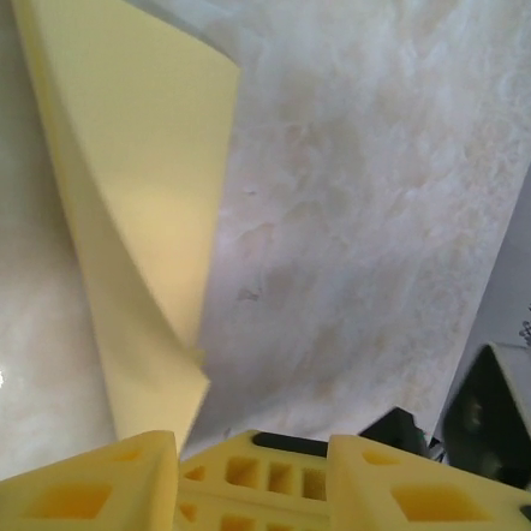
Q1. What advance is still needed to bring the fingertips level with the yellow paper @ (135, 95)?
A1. 7.0 cm

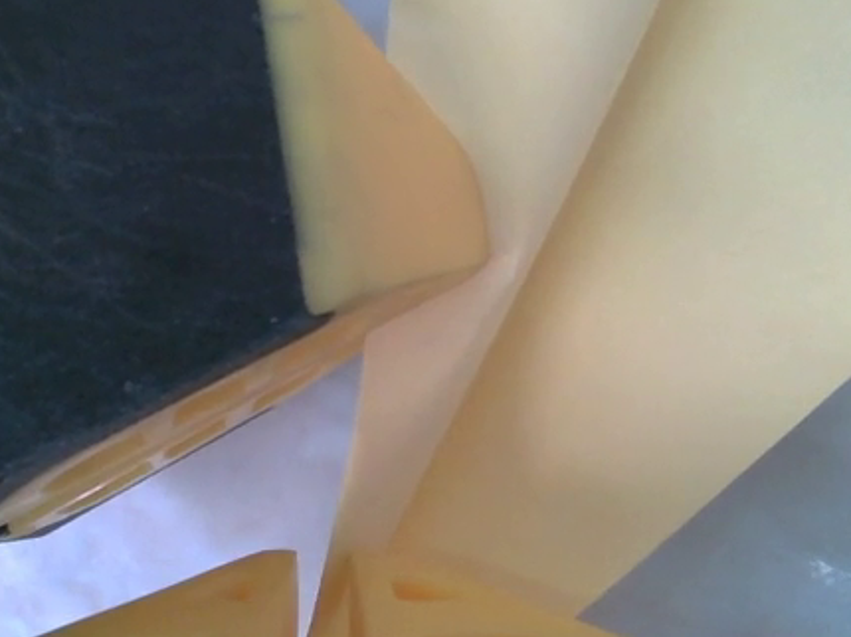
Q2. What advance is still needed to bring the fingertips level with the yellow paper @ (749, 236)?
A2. 3.8 cm

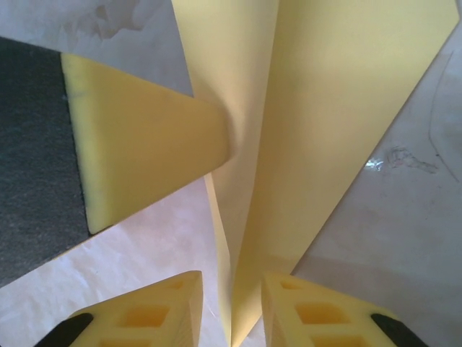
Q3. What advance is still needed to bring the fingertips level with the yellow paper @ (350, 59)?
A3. 3.2 cm

